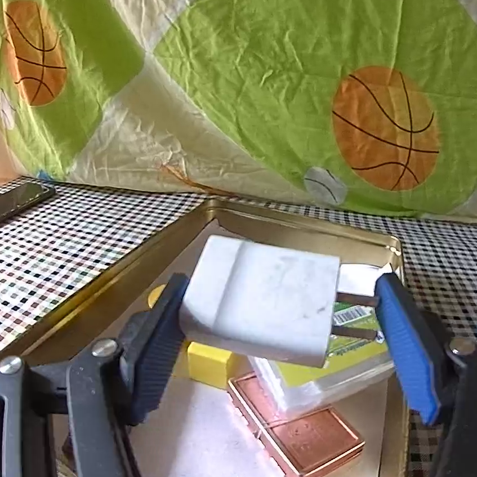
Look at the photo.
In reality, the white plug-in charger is 46 mm wide.
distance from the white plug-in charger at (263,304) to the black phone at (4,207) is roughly 437 mm
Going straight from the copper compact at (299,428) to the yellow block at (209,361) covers 63 mm.
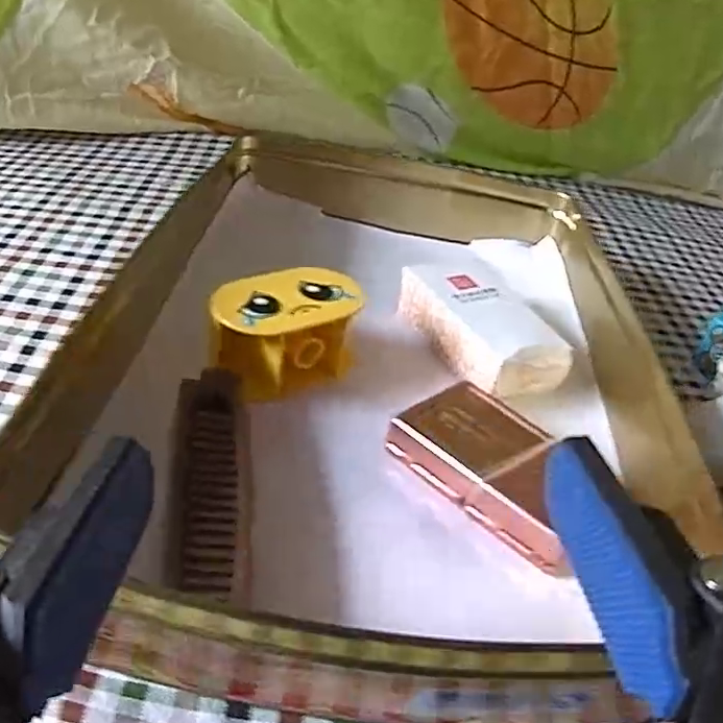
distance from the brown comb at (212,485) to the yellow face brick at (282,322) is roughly 70 mm
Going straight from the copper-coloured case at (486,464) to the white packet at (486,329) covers 72 mm.
